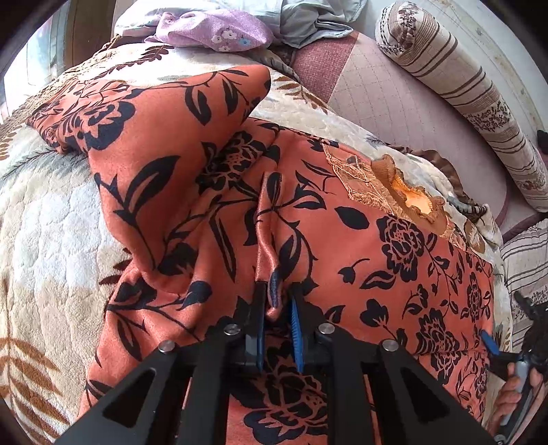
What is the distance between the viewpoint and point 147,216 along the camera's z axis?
3.09 inches

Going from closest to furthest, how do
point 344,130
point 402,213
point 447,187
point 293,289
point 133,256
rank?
point 133,256 < point 293,289 < point 402,213 < point 344,130 < point 447,187

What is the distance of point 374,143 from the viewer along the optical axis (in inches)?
12.19

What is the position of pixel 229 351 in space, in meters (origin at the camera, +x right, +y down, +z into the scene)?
(-0.017, 0.044, 0.071)

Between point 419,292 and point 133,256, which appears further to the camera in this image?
point 419,292

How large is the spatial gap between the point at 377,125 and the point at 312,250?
354mm

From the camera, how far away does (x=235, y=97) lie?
111 mm

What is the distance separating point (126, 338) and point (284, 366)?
81 mm

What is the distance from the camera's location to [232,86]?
0.358ft

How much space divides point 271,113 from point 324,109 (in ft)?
0.402

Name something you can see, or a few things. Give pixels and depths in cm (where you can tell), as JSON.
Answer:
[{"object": "purple garment", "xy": [212, 30]}, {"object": "pink quilted sheet", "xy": [383, 102], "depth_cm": 30.6}, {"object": "cream leaf-patterned blanket", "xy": [45, 239]}, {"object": "striped bolster pillow", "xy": [472, 96]}]

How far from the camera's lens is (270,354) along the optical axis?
3.83 inches

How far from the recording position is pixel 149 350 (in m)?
0.078

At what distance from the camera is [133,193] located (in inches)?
2.80

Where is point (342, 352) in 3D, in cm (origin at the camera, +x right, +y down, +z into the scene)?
(2.5, 4.2, 6.5)

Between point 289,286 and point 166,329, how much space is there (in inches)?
2.75

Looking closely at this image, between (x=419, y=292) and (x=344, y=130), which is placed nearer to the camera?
(x=419, y=292)

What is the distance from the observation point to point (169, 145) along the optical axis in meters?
0.081
